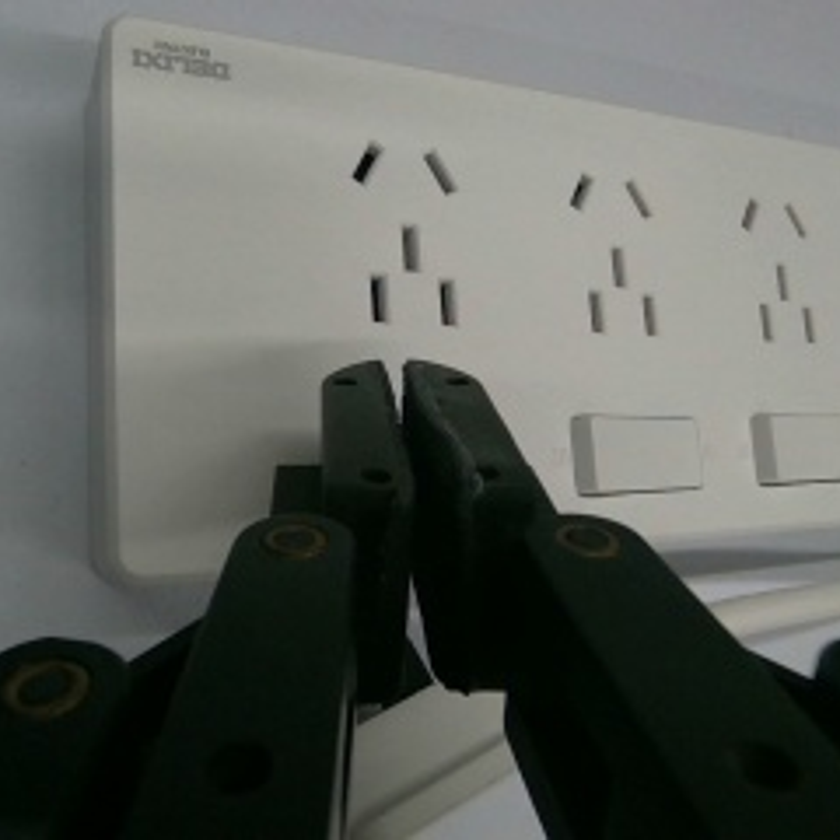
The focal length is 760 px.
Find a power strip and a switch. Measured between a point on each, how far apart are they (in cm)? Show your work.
Power strip: at (705, 292), depth ~ 15.1 cm
Switch: at (638, 456), depth ~ 13.8 cm
Gap in the image plane ~ 3.7 cm
Depth gap = 15.1 - 13.8 = 1.3 cm
Straight-line distance = sqrt(gap in the image plane**2 + depth gap**2) = sqrt(3.7**2 + 1.3**2) = 3.9 cm
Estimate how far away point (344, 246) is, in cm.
12.4
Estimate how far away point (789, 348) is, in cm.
15.8
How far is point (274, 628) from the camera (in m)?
0.061
